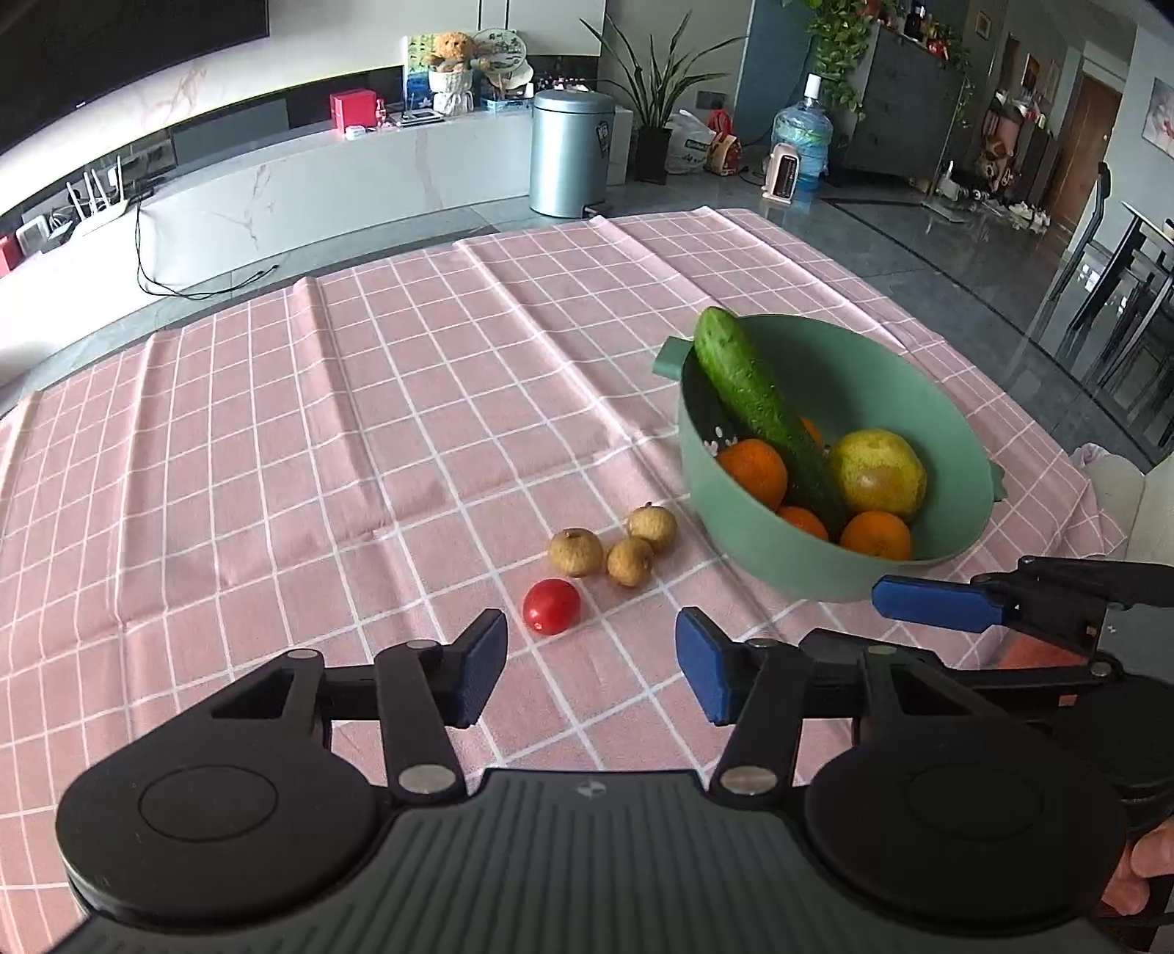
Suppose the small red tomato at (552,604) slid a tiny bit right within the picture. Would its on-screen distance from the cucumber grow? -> no
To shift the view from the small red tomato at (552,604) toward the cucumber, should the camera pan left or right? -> right
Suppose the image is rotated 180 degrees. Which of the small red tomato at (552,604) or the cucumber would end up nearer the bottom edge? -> the cucumber
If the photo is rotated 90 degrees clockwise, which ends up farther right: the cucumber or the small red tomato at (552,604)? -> the cucumber
